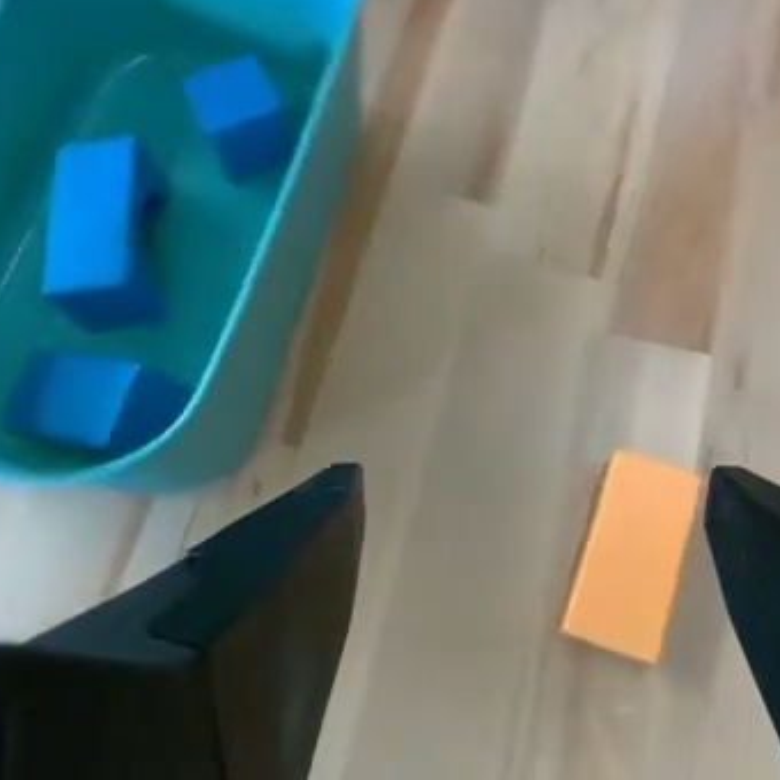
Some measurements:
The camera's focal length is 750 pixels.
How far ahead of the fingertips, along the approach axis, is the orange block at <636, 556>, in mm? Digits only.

99

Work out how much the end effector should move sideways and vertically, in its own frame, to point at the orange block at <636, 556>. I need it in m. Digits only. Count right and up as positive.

[+0.037, -0.075]

